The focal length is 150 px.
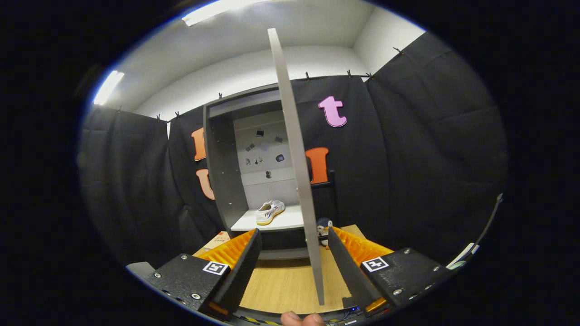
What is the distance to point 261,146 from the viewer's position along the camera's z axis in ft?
2.623

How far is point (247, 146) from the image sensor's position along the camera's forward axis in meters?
0.800

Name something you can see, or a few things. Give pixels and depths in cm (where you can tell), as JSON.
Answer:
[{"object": "cardboard-coloured box", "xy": [217, 239], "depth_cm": 76.4}, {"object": "yellowish sole", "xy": [264, 223], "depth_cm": 55.6}, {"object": "wooden tabletop", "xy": [281, 285]}, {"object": "person", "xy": [299, 323]}, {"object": "grey shoe cabinet", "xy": [222, 181], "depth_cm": 58.6}]

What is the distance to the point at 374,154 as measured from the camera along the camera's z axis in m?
0.918

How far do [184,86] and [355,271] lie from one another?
2046 mm

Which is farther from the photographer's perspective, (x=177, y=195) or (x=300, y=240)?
(x=177, y=195)

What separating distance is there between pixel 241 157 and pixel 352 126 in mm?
769

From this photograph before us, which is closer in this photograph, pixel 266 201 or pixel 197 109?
pixel 266 201

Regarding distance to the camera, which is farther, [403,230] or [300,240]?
[403,230]

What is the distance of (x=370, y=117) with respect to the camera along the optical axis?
895 mm

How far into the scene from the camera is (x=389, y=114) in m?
0.828

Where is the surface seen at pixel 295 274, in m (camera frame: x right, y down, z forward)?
(0.007, 0.540, 0.499)

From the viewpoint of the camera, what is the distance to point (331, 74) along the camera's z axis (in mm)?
986

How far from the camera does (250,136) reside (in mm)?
797

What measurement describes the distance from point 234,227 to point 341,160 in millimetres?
791

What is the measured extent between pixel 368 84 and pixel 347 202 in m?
1.071

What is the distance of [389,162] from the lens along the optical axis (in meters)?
0.911

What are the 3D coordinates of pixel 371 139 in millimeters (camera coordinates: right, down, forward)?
(533, -232, 910)
